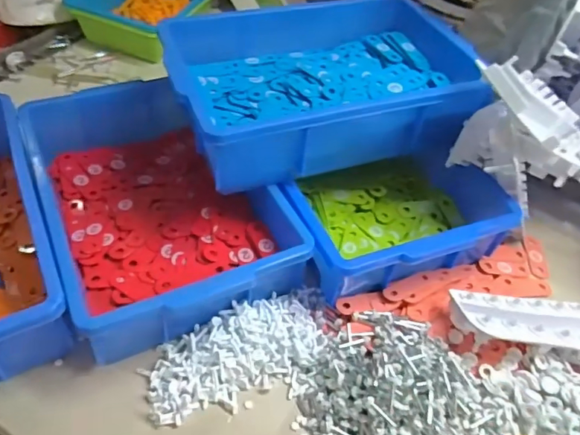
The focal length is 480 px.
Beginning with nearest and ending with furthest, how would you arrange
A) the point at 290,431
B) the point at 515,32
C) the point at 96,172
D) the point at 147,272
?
the point at 290,431 → the point at 147,272 → the point at 515,32 → the point at 96,172

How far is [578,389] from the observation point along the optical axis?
0.477 metres

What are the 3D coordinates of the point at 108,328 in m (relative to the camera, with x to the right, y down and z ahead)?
(-0.162, 0.099, 0.431)

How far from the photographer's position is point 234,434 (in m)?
0.459

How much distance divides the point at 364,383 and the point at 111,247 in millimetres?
320

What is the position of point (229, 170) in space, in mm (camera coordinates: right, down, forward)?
(-63, -49, 502)

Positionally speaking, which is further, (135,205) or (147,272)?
(135,205)

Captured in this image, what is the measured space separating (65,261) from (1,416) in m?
0.153

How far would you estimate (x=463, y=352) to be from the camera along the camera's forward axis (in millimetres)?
535

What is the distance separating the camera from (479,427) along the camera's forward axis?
0.475 metres

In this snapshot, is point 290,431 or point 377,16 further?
point 377,16

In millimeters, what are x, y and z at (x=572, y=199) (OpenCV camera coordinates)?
(419, -26, 726)

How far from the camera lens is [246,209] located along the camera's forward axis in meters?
0.610

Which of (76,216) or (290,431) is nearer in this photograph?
(290,431)

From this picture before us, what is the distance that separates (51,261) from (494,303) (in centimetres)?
45.3

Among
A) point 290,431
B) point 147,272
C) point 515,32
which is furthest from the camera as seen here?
point 515,32

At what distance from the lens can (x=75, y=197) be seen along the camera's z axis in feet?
2.074

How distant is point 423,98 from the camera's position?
22.29 inches

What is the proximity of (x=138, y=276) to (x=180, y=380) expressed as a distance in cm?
12.6

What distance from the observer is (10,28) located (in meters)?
0.870

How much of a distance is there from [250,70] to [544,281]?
477 millimetres

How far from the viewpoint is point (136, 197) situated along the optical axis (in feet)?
2.075

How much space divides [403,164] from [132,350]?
42.5 cm
